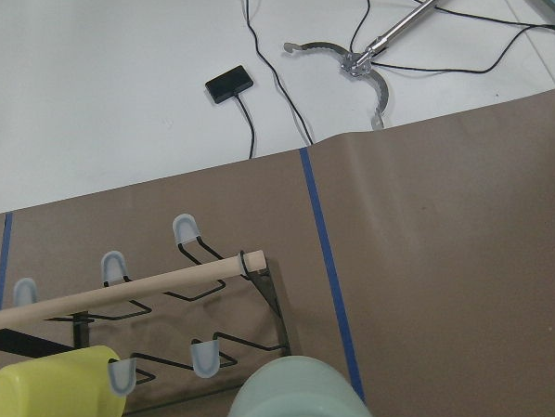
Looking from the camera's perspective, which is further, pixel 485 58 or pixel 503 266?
pixel 485 58

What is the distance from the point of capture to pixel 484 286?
46.7cm

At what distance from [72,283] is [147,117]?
0.333m

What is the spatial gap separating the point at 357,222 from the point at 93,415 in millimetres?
329

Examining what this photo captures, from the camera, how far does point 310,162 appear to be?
0.578m

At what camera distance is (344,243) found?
0.521 metres

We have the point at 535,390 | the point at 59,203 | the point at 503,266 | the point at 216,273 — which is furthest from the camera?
the point at 59,203

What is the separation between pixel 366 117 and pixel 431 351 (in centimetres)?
38.3

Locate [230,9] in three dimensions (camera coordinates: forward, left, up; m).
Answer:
(0.870, 0.089, 0.379)

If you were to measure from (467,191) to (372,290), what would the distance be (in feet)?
0.529

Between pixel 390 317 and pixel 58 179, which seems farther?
pixel 58 179

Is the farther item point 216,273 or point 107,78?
point 107,78

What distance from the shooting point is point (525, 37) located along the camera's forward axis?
2.318 feet

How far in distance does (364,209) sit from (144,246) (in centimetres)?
27.3

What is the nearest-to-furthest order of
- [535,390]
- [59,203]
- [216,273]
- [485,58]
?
1. [216,273]
2. [535,390]
3. [59,203]
4. [485,58]

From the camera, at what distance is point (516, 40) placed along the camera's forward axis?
2.322 ft

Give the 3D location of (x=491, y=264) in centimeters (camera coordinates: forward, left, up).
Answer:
(47.5, -23.0, -6.0)

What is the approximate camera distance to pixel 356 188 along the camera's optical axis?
0.549 meters

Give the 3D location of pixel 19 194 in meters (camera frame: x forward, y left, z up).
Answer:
(0.764, 0.418, 0.023)

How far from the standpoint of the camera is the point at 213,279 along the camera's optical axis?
335mm

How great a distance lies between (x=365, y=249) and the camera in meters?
0.514

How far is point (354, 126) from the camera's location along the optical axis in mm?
701

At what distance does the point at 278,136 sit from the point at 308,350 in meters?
0.361
